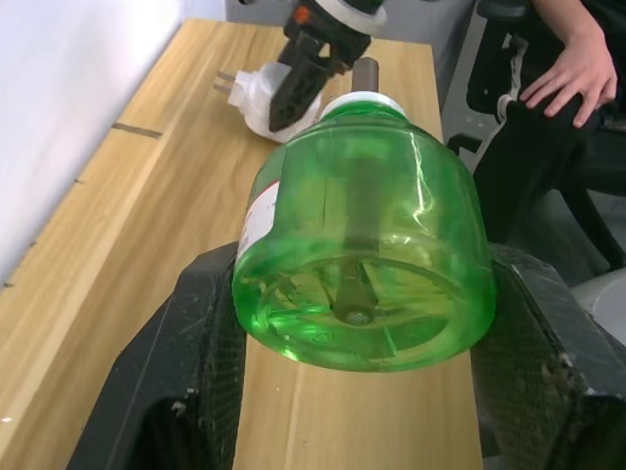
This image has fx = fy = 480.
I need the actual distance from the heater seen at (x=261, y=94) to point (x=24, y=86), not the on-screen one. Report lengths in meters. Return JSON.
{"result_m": 0.157}
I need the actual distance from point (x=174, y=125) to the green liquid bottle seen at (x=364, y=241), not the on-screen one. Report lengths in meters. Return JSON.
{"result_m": 0.384}
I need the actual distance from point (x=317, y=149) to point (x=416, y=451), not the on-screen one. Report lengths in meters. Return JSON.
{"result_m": 0.216}
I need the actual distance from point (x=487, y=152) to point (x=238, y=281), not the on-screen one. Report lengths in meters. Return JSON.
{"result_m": 0.878}
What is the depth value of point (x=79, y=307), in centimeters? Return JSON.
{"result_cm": 29.7}
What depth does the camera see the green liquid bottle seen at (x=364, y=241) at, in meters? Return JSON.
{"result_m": 0.067}
